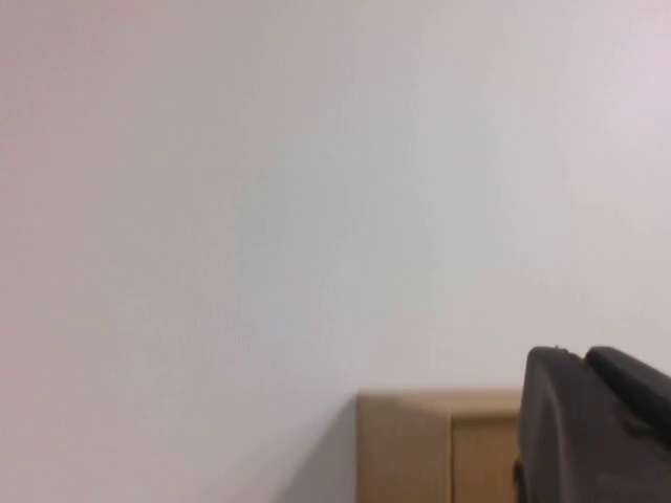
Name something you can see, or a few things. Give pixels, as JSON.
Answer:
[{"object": "box", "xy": [419, 445]}]

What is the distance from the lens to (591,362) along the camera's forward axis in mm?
113

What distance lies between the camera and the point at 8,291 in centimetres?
40.2

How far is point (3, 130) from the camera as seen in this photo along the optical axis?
41.3 cm
